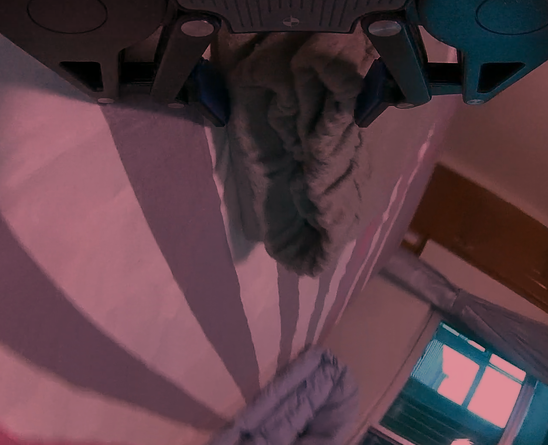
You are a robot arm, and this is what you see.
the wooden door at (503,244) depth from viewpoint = 1.887 metres
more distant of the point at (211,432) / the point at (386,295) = the point at (386,295)
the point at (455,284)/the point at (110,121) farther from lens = the point at (455,284)
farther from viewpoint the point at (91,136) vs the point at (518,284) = the point at (518,284)
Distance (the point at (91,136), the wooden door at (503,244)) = 2.496 metres
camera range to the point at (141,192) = 0.152 metres
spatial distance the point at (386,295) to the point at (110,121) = 1.916 metres
